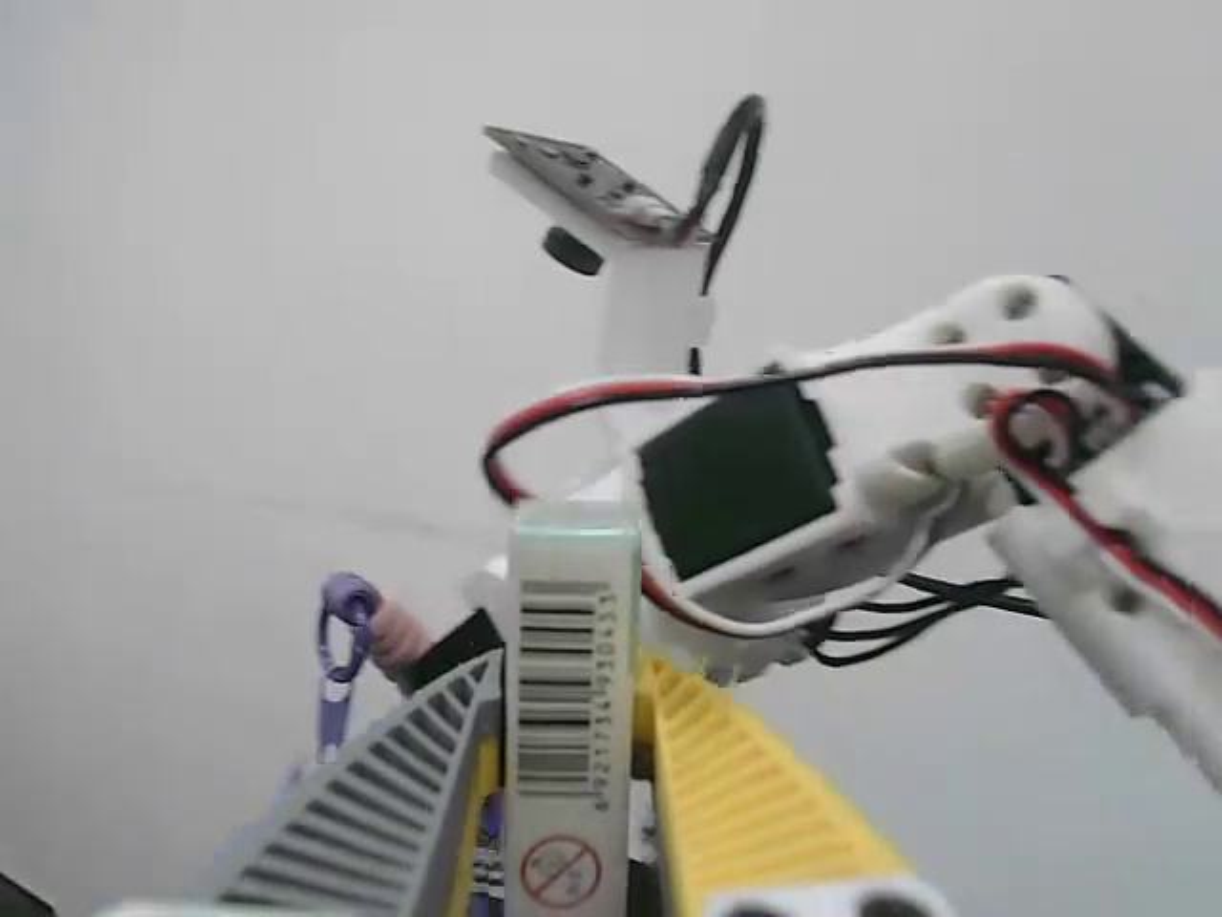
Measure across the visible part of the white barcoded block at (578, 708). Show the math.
True size ≈ 1.7 cm
Endpoints: (507, 707), (633, 710)
Size in pixels = sqrt((633 - 507)^2 + (710 - 707)^2) = 126 px
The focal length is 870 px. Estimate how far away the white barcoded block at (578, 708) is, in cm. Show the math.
Distance from the camera = focal length * true size / size in pixels = 870 * 1.7 / 126 = 11.7 cm
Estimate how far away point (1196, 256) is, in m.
0.581
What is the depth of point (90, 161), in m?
1.194
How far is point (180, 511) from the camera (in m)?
1.088
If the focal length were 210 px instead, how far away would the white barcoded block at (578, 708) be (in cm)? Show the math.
Distance from the camera = focal length * true size / size in pixels = 210 * 1.7 / 126 = 2.8 cm
